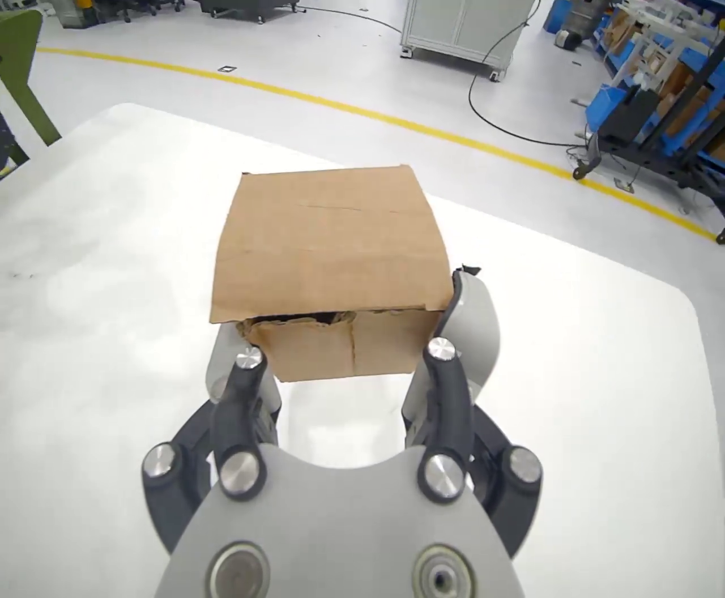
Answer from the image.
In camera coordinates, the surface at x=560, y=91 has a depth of 7.4 ft.
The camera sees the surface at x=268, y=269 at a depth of 0.3 ft.
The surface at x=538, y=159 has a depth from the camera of 5.2 ft.
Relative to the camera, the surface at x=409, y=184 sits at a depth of 0.4 ft.
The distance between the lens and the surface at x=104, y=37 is 8.4 ft.
